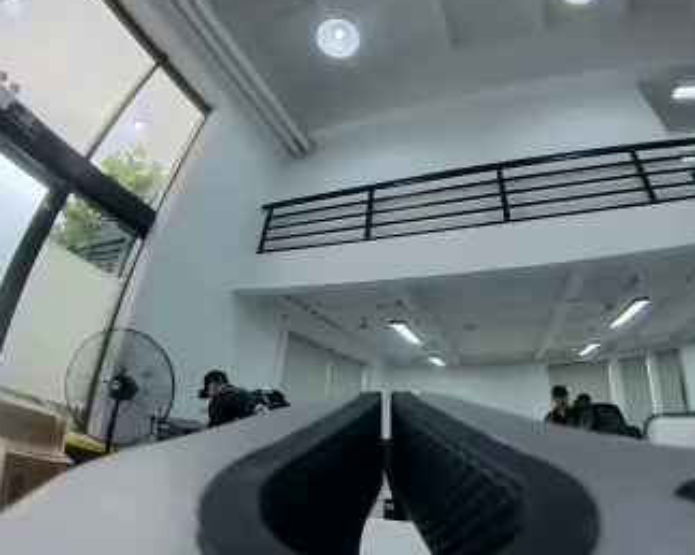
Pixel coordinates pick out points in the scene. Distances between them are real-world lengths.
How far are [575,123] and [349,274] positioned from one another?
3.111 meters

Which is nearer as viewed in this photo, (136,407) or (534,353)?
(136,407)

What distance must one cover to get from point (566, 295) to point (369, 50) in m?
4.356

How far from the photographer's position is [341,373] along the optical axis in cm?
629.4

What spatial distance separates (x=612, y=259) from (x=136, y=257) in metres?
4.413

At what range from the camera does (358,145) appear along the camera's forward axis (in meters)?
4.231

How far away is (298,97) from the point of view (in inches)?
192.53

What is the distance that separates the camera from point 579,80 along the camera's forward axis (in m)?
2.948

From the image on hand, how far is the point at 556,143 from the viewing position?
292.7 cm

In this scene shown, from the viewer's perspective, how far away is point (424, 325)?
4.879 m

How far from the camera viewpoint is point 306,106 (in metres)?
4.851

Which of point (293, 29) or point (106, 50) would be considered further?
point (293, 29)

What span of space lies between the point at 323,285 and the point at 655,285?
401.2cm

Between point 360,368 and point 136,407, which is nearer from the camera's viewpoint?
point 136,407

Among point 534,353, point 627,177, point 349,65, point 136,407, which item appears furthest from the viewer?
point 534,353

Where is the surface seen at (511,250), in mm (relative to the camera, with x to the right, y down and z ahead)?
(1421, -208, 2602)

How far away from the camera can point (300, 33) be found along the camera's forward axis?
12.765 ft

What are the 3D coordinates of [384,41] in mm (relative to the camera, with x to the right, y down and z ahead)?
(485, -3412, 3919)

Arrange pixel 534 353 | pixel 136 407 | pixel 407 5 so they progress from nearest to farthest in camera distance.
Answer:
pixel 136 407
pixel 407 5
pixel 534 353

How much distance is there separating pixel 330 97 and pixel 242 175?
6.585ft

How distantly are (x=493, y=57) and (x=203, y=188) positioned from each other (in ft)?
14.023

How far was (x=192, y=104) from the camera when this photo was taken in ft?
11.856

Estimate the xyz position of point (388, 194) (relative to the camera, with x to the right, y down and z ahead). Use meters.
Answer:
(0.464, -0.945, 3.583)
